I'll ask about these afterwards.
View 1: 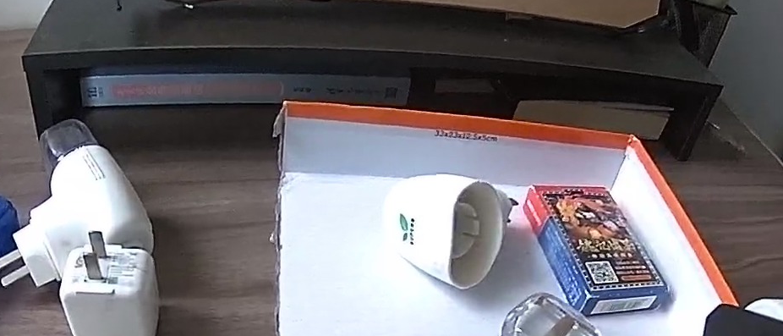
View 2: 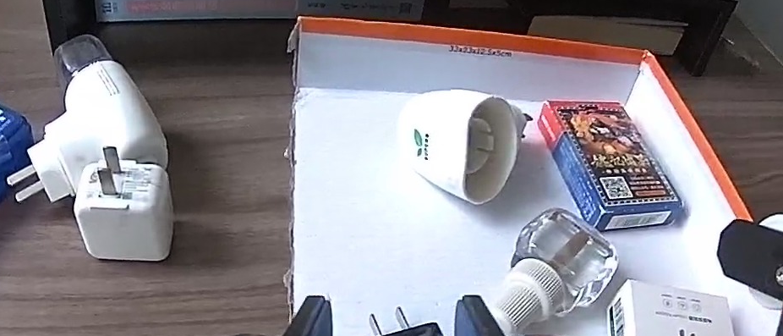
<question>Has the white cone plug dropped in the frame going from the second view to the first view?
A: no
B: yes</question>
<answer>B</answer>
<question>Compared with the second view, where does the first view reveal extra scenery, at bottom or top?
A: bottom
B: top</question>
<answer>B</answer>
